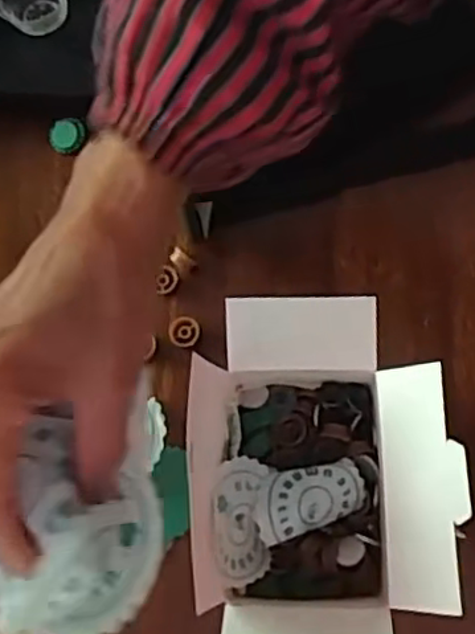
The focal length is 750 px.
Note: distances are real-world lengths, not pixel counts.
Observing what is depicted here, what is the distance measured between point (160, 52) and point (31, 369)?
0.121 meters

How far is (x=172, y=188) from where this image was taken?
28.9 cm

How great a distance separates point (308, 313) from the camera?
0.456 meters

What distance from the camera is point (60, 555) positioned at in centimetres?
28.7

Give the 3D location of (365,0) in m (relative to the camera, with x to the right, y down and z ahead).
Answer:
(0.052, -0.127, 0.286)

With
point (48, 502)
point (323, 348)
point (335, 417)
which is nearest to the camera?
point (48, 502)

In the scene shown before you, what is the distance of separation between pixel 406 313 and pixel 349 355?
10.7cm

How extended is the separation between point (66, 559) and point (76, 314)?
0.086 m

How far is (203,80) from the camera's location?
26.3 centimetres

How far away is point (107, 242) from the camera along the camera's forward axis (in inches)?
10.98

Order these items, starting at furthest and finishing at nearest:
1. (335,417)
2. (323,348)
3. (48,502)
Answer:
(335,417), (323,348), (48,502)

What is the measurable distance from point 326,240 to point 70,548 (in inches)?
13.34

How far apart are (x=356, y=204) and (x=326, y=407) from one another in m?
0.162

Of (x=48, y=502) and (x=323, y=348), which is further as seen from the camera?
(x=323, y=348)

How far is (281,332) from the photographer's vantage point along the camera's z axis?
0.461 m

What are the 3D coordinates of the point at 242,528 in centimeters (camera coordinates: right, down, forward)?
(0.4, 12.1, 46.9)

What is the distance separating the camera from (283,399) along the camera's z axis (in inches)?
20.34

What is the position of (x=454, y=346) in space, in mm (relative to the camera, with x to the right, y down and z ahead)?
(155, 19, 541)

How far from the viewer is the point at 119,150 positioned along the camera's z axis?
0.918 feet

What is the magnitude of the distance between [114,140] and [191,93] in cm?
3.7

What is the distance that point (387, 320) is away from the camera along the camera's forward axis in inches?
21.72

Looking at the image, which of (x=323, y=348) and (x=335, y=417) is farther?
(x=335, y=417)
